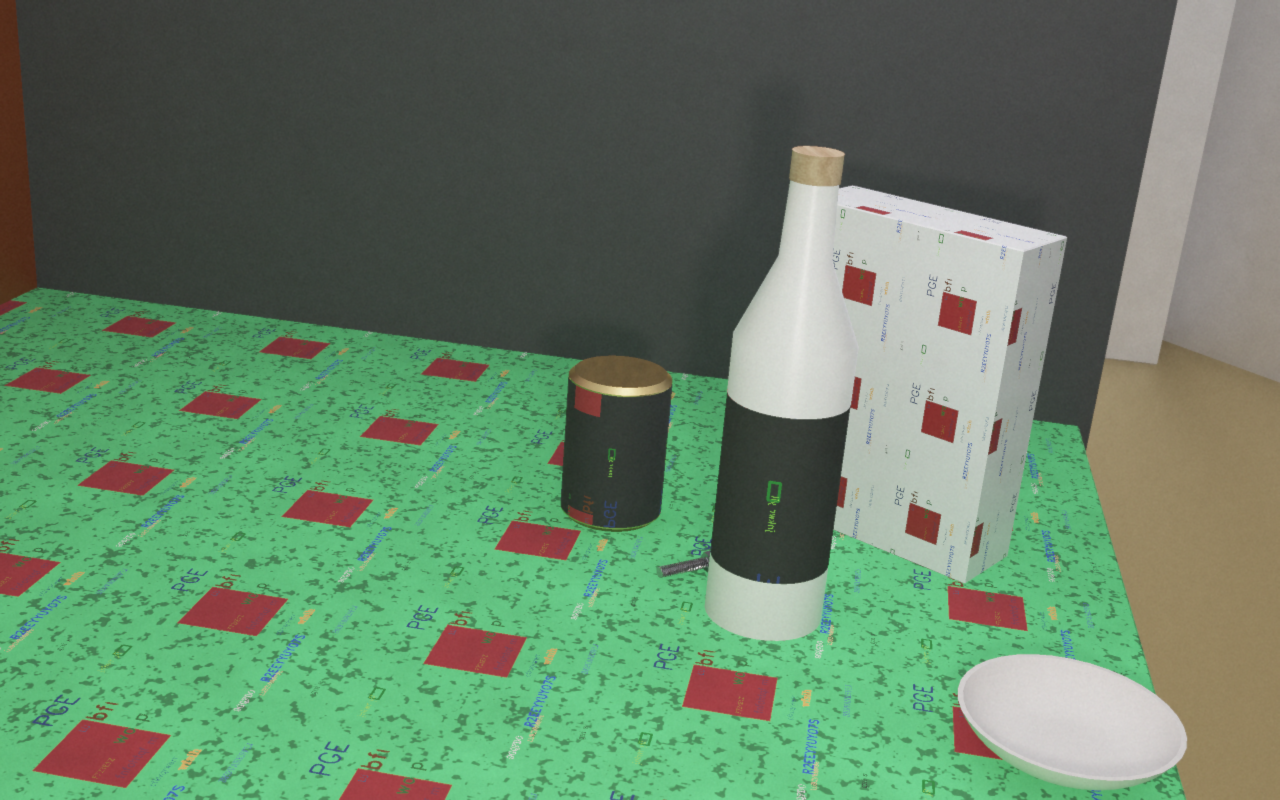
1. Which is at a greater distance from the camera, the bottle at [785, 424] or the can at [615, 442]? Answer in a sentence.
I'd go with the can.
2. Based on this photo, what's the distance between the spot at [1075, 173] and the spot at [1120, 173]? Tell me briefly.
Just about 37 mm.
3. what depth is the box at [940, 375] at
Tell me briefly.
Around 973 mm.
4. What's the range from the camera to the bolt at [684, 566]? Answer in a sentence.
That's 972 mm.
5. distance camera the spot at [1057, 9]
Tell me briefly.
Approximately 1187 mm.
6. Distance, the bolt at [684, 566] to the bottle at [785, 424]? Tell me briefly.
About 164 mm, straight-line.
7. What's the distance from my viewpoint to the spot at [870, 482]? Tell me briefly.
1030 mm, roughly.
